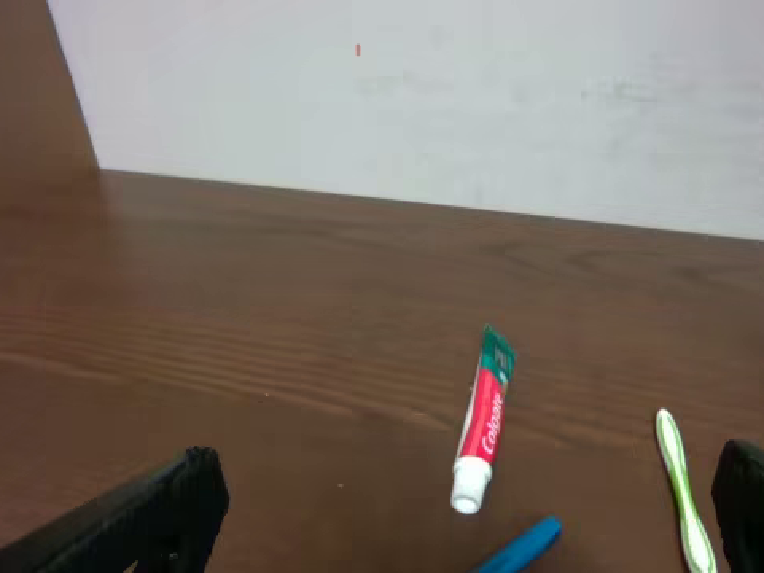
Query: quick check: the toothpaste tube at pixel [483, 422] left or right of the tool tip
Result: right
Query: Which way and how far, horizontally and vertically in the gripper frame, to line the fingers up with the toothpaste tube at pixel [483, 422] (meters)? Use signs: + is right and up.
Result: (0.015, -0.133)
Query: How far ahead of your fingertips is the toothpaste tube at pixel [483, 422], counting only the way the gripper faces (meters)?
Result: 0.168
